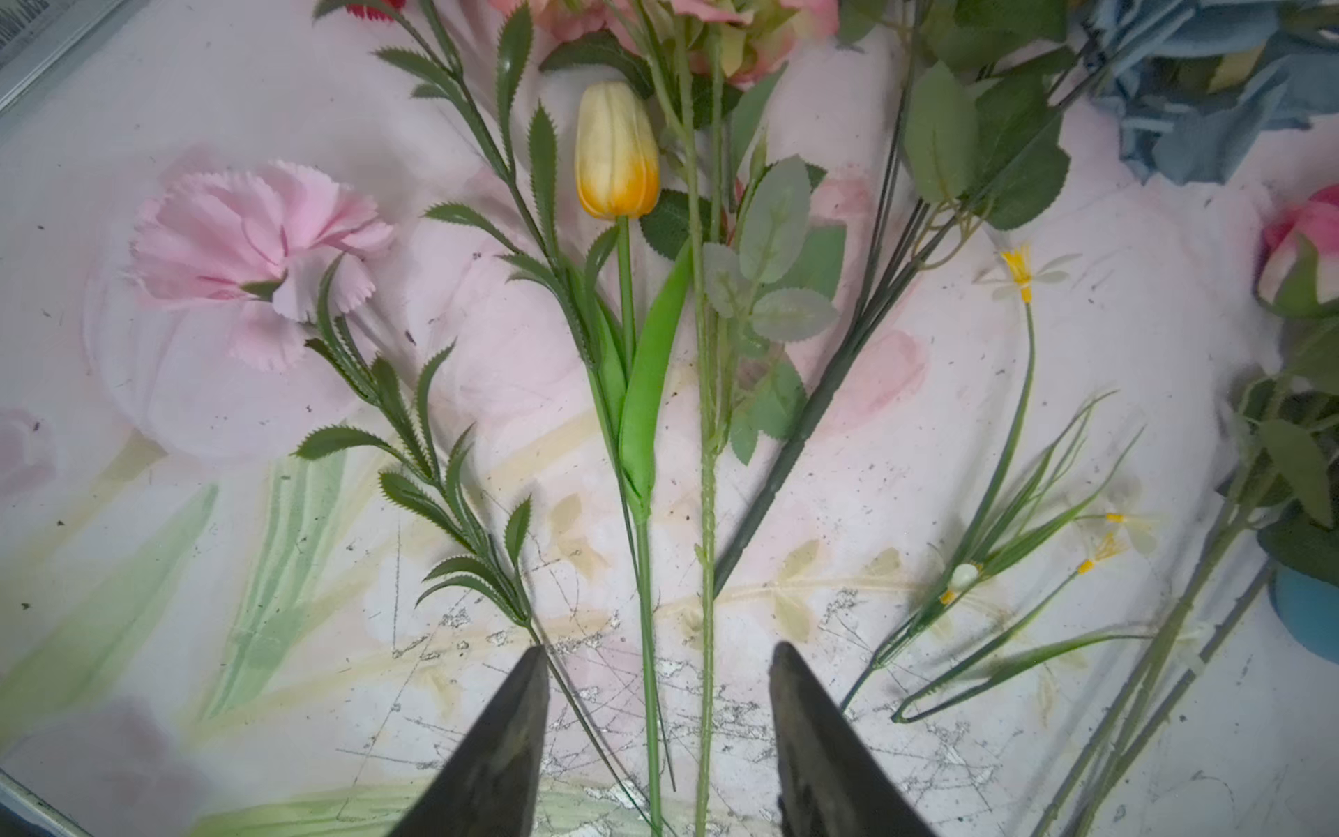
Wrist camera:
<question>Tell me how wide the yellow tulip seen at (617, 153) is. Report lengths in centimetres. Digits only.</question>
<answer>3.1</answer>
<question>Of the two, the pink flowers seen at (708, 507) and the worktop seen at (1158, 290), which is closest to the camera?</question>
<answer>pink flowers</answer>
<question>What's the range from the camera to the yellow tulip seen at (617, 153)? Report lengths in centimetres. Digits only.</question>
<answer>16.6</answer>
